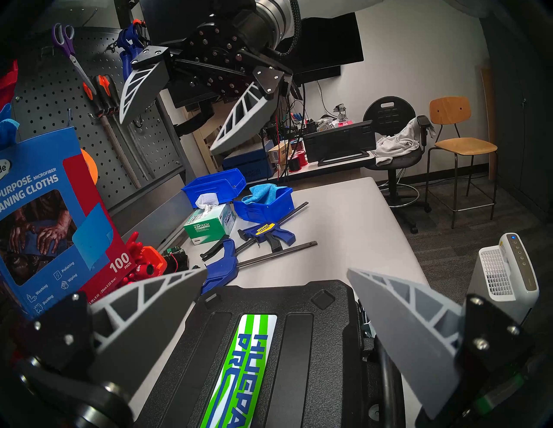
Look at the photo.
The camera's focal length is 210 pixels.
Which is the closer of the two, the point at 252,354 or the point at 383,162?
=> the point at 252,354
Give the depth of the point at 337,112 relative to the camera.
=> ~1.96 m
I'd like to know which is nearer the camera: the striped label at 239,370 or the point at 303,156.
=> the striped label at 239,370
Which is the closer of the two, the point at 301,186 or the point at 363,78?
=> the point at 301,186
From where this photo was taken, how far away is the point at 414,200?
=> ~1.76 m
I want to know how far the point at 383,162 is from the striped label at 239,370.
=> ~1.70 m
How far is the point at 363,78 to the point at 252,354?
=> ~2.52 m
